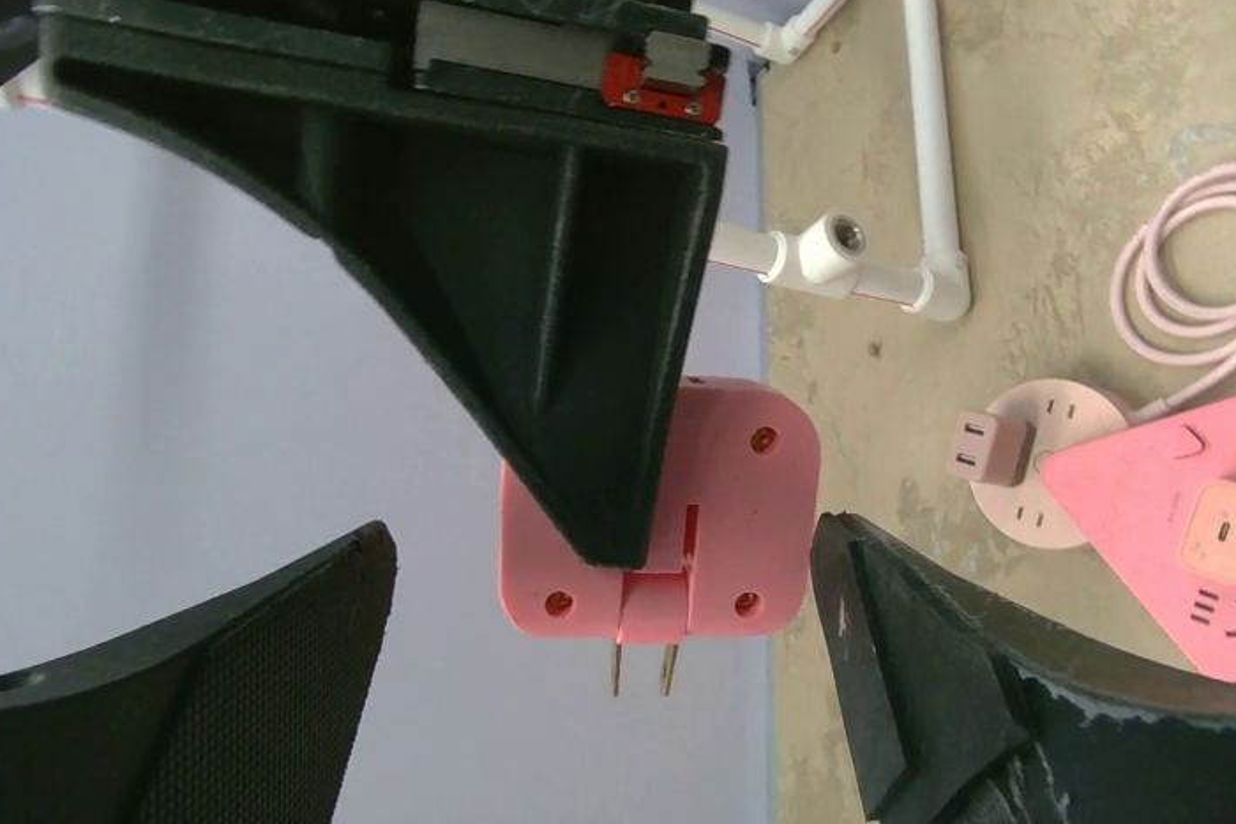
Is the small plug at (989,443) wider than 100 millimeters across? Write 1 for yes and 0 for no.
0
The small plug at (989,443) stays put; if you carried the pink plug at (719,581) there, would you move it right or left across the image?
right
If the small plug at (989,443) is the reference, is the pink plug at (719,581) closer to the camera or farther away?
closer
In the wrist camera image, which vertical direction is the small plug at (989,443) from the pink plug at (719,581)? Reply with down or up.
up
